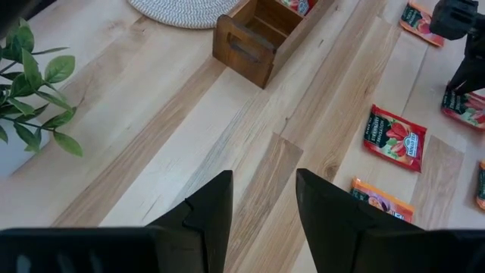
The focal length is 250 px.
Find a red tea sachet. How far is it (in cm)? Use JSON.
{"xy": [462, 106], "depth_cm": 32.9}
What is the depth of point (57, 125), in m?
0.193
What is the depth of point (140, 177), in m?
0.245
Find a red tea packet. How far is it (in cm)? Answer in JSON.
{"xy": [395, 136], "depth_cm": 29.8}
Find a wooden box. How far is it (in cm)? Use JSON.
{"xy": [250, 54], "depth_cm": 26.6}
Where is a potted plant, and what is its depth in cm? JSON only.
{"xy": [23, 130], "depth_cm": 17.5}
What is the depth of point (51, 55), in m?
0.276
